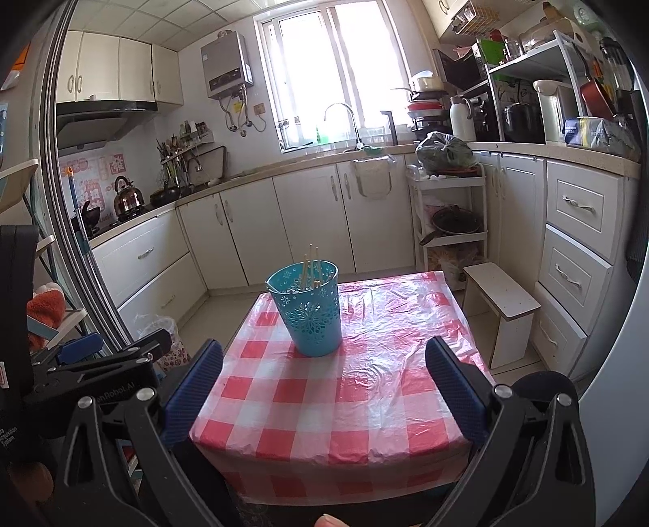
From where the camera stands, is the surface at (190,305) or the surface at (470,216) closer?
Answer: surface at (470,216)
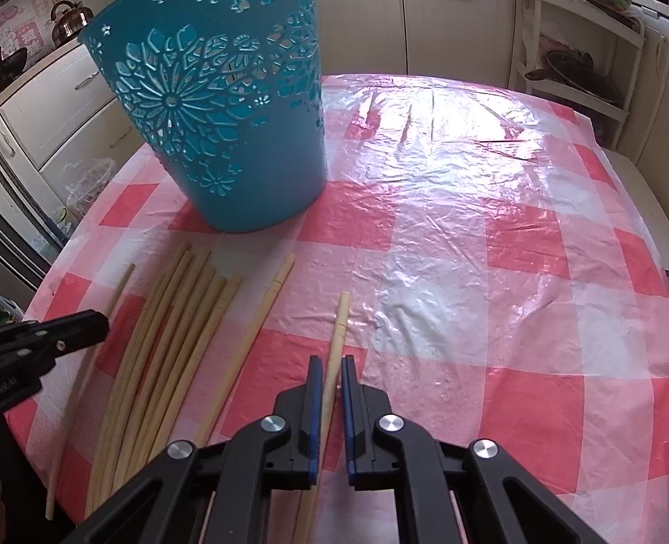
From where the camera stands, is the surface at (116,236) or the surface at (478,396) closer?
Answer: surface at (478,396)
